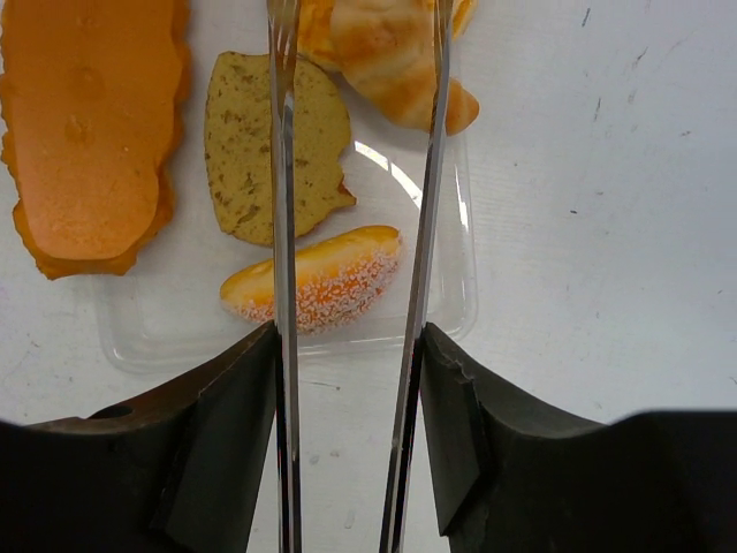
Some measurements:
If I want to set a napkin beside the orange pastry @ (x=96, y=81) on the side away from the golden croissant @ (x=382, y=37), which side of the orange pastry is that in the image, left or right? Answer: Left
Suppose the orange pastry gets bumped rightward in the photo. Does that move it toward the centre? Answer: Yes
